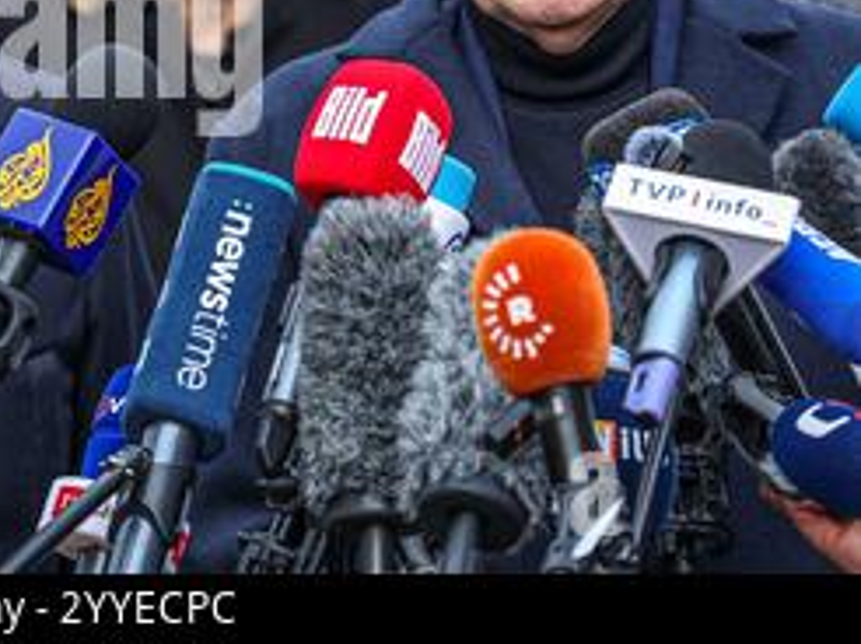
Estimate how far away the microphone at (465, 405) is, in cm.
641.2
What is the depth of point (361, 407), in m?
6.54
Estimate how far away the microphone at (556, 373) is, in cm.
619.5
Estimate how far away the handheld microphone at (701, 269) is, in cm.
640.1
